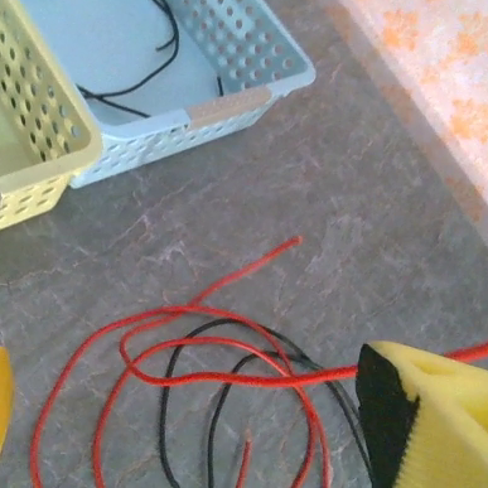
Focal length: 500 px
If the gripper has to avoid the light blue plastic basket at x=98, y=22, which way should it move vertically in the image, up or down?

down

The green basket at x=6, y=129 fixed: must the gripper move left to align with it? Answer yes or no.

yes

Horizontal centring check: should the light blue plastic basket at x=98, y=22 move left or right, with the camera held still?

right

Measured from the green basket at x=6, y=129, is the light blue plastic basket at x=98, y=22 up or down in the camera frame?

up

